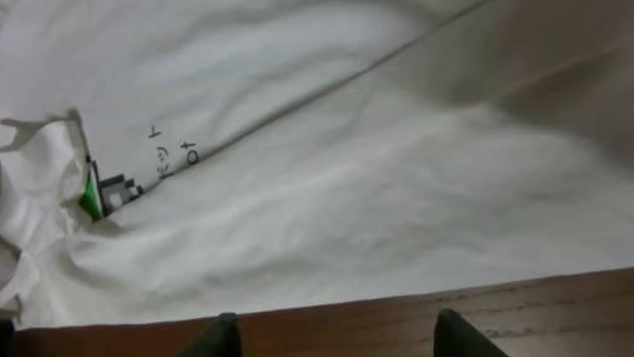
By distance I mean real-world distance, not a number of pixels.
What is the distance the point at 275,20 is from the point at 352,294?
15.2cm

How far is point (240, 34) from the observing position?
0.239 meters

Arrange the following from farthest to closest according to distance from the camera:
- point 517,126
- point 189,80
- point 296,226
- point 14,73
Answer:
1. point 14,73
2. point 189,80
3. point 296,226
4. point 517,126

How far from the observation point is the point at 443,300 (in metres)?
0.188

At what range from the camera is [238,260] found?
25.6cm

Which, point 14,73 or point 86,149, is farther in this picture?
point 14,73

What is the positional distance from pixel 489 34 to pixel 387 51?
46mm

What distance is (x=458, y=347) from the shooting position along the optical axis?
2.95 inches

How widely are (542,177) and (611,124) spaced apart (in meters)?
0.030

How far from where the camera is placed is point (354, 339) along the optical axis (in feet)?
0.709

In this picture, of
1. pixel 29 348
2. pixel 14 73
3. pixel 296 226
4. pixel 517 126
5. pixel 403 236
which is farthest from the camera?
pixel 29 348

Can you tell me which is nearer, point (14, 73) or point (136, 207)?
point (136, 207)

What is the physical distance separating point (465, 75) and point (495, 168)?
0.137 ft

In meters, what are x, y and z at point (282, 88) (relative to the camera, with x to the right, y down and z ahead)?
(-0.018, -0.049, 0.227)

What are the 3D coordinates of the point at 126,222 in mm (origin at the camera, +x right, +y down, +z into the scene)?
(-143, 34, 313)

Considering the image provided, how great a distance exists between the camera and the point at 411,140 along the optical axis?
0.189 metres

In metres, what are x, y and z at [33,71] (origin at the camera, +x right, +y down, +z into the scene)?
(-0.246, -0.093, 0.367)

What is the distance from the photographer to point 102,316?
349 mm

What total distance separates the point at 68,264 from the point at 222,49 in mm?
255

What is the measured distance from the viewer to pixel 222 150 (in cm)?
25.6

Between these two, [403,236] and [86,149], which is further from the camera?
[86,149]

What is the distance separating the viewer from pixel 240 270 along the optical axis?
0.256m

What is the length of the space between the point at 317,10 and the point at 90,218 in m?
0.258
